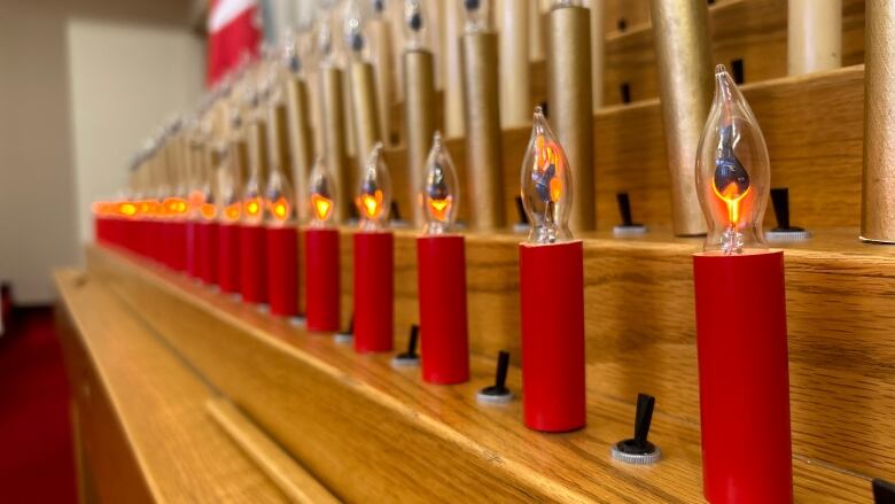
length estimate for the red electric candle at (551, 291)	14.7cm
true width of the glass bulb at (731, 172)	2.8cm
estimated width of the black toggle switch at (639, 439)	1.9cm
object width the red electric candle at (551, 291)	2.8cm
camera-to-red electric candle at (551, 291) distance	45.5cm
